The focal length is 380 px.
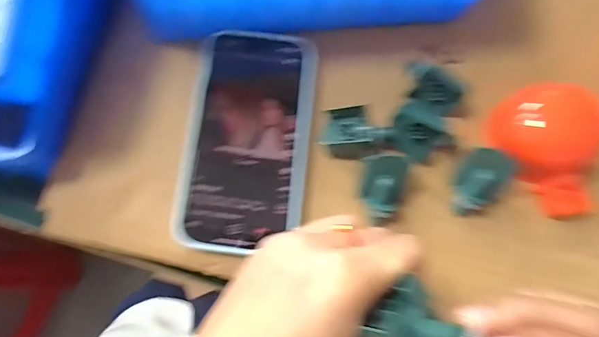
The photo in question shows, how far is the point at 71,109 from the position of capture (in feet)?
0.824

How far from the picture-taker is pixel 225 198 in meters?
0.239

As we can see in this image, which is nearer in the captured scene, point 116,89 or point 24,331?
point 116,89

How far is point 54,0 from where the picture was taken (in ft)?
0.755

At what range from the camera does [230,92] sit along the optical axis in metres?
0.255

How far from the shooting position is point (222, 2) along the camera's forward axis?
24.3 cm

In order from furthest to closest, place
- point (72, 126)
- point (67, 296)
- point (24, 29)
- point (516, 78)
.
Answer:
point (67, 296) → point (516, 78) → point (72, 126) → point (24, 29)

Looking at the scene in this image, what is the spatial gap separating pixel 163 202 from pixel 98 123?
2.93 inches

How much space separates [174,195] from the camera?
0.238 metres

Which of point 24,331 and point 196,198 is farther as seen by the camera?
point 24,331

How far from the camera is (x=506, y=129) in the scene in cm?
26.3

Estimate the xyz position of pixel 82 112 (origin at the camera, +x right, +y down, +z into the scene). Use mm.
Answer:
(-150, -39, 252)

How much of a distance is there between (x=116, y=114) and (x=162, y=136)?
0.038 meters

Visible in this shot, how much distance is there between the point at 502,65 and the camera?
28.3 cm

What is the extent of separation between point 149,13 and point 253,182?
129mm

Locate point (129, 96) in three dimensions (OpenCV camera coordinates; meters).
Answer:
(-0.120, -0.051, 0.260)

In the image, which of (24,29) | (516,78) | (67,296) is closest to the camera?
(24,29)

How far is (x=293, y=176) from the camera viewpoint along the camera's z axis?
0.247 metres

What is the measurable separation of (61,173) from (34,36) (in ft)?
0.284

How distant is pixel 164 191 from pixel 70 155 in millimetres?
70

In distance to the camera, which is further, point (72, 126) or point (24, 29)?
point (72, 126)

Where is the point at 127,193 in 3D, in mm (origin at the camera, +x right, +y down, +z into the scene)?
(-112, 16, 239)
